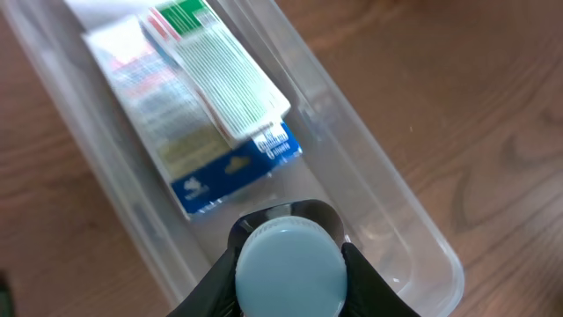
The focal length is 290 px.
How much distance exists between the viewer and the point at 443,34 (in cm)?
32.0

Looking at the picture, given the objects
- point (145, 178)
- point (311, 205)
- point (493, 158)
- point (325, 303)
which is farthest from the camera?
point (493, 158)

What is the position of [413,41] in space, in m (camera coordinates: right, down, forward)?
(0.142, -0.128, 0.310)

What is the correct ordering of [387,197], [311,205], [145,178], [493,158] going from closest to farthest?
[311,205], [145,178], [387,197], [493,158]

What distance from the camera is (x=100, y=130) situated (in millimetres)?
237

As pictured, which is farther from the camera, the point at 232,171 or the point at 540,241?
the point at 540,241

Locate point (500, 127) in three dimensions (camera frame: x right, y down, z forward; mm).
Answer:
(230, -34, 299)

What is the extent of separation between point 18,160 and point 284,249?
25.7 cm

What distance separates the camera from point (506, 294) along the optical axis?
0.836ft

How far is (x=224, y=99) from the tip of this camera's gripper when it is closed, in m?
0.14

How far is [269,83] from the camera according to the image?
210 mm

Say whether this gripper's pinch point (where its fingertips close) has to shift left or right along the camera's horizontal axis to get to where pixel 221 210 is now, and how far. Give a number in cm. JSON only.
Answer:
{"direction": "left", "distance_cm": 5.0}

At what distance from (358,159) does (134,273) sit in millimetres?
209

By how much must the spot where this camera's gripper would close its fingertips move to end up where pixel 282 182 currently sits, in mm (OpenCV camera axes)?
(0, -13, 154)

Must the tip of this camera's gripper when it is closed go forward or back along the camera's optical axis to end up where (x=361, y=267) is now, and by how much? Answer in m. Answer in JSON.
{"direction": "back", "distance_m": 0.021}

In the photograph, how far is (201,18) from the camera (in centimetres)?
21.7

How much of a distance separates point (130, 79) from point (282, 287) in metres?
0.20

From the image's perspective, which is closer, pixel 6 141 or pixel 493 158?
pixel 6 141

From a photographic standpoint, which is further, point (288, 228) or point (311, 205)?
point (311, 205)

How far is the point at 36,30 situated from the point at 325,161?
0.928 feet

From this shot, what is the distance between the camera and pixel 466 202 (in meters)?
0.27

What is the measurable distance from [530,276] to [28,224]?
1.409 ft

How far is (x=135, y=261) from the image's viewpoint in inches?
8.55

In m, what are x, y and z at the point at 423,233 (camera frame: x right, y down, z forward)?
(0.127, 0.067, 0.257)

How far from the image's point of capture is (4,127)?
8.95 inches

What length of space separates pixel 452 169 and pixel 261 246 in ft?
0.87

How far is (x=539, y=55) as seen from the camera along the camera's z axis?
1.095ft
